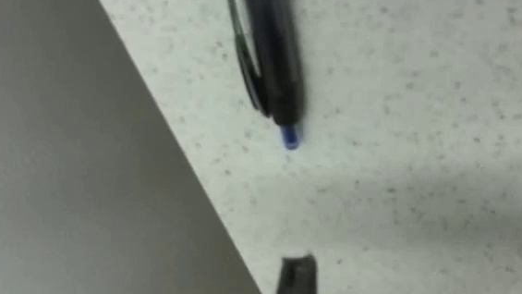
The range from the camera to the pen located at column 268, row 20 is 18.1cm.
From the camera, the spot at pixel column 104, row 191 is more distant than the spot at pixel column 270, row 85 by 11.5cm.
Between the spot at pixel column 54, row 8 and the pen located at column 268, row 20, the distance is 14.7cm.
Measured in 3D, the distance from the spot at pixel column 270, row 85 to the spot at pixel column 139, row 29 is 4.2cm.
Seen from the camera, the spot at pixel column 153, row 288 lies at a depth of 32.2cm.
